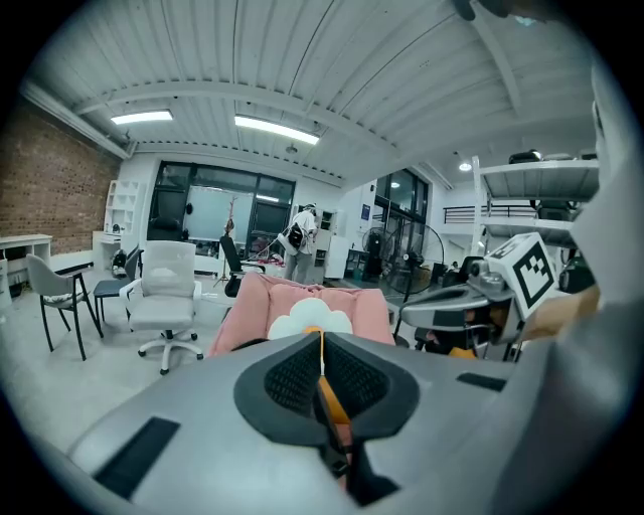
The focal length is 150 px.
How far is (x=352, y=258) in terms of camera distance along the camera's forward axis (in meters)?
4.19

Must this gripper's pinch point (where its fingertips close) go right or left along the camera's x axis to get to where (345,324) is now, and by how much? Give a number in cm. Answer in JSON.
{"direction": "right", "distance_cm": 8.9}

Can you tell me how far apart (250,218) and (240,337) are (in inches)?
141.79

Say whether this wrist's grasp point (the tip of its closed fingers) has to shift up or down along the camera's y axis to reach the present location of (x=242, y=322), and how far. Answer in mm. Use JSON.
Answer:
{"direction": "down", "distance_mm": 189}

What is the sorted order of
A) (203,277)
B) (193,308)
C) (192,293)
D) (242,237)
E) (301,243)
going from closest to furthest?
(193,308) → (192,293) → (301,243) → (203,277) → (242,237)

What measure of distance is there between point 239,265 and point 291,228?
95.8 centimetres

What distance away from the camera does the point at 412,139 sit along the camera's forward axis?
1.84 metres

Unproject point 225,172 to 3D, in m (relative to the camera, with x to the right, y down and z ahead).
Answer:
(-2.376, -2.099, 3.134)

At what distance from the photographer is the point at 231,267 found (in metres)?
1.43

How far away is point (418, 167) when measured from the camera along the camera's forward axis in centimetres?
504.3

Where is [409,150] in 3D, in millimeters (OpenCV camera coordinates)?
(1465, -1782, 2027)

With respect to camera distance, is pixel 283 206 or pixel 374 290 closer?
pixel 374 290

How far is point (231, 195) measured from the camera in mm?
3287

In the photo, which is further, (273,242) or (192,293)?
(273,242)

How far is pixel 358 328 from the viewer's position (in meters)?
0.59

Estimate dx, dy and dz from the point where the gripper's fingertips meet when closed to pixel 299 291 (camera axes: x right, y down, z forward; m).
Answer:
(-0.105, 0.100, 0.547)

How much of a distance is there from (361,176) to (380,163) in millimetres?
682

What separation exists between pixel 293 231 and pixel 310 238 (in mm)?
298

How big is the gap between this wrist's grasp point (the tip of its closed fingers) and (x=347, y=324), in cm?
52.1

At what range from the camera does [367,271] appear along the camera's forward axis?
427.1 centimetres

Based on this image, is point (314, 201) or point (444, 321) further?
point (314, 201)

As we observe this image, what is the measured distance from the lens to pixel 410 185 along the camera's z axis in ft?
17.95

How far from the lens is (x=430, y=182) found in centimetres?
569.6

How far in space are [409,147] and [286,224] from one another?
10.514ft

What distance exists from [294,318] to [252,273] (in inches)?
10.80

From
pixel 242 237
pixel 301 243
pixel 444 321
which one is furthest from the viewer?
pixel 242 237

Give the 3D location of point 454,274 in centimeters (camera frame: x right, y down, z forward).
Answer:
(91.5, 12.1, 84.7)
